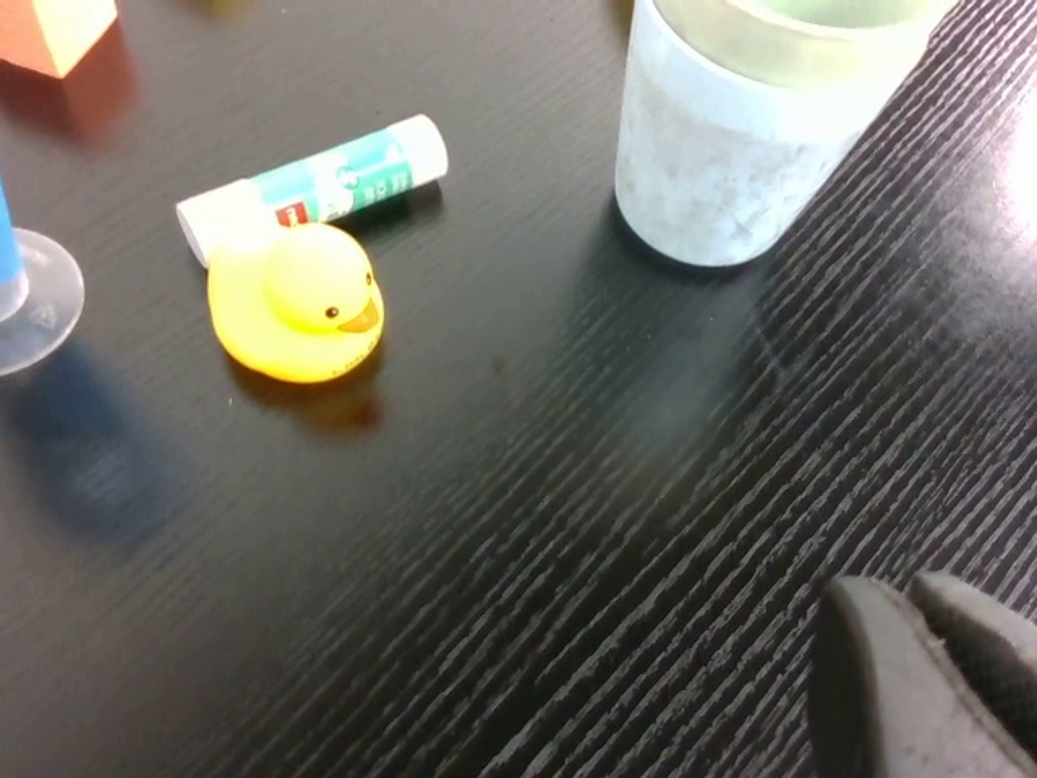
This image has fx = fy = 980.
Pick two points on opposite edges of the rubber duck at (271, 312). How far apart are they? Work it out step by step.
Physical size ≈ 4.8 cm
Opposite edges: (214, 328), (374, 284)
Apparent size = √((374 - 214)² + (328 - 284)²) = 166 px
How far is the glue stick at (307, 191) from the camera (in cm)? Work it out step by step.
Physical size ≈ 8.4 cm
Opposite edges: (186, 236), (443, 142)
Apparent size = √((443 - 186)² + (236 - 142)²) = 274 px
Depth = focal length · physical size / apparent size = 980 · 8.4 / 274 = 30.0 cm
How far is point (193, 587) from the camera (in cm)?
24.7
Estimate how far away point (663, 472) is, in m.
0.279
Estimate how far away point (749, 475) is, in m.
0.281
